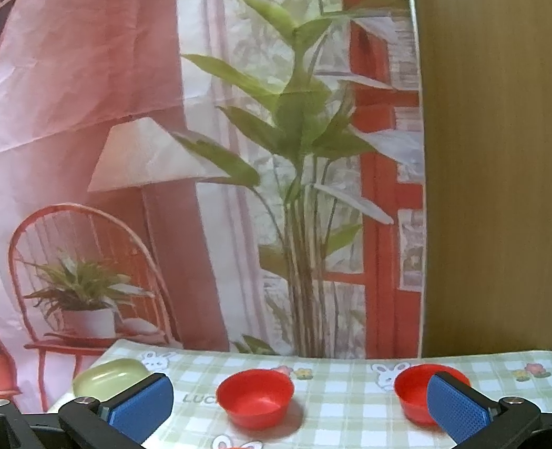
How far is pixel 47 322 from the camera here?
832mm

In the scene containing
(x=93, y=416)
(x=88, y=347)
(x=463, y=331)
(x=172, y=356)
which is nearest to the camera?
(x=93, y=416)

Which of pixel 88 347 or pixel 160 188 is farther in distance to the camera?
pixel 88 347

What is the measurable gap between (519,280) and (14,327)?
1.160 m

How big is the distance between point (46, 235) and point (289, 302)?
537 millimetres

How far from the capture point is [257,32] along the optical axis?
0.596 m

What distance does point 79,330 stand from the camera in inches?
32.94

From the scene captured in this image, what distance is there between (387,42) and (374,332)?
0.513 meters

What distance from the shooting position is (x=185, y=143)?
659mm

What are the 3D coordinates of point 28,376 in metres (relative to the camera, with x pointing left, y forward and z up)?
(0.688, 0.868, -0.383)

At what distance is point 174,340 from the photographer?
2.681ft

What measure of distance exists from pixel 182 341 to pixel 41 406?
493 millimetres

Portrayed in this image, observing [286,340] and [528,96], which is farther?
[286,340]

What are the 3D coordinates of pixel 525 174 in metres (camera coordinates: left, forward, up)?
(-0.423, 0.579, 0.101)

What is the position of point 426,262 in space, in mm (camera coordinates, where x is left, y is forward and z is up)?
(-260, 650, -61)

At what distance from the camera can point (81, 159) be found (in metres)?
0.687

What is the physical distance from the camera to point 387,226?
2.127 ft

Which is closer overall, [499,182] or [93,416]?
[93,416]

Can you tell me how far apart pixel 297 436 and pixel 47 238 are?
64.5 centimetres

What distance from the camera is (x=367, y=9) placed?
0.563 m

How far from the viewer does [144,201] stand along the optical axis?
0.702 m

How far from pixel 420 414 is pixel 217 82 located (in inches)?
23.36

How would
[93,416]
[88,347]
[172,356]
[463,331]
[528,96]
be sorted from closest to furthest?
[93,416], [528,96], [463,331], [172,356], [88,347]
